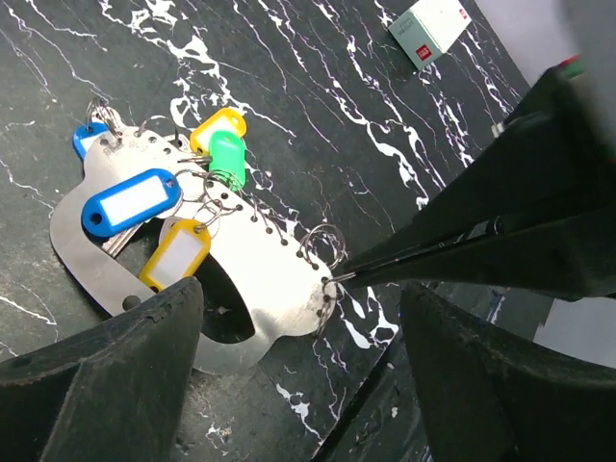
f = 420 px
**Question:** After mirroring the image top-to-bottom, is the long blue tag near (144, 194) on the right or left side?
[a] right
[b] left
**Answer:** b

**Question:** Pushing a blind up over this picture from the bottom, which disappears first: the yellow tag near (173, 264) or the long blue tag near (144, 194)?
[a] the yellow tag
[b] the long blue tag
**Answer:** a

**Question:** If the camera rolled a full turn around its lens axis, which side of the image would the long blue tag near (144, 194) be on, right or left?
[a] right
[b] left
**Answer:** b

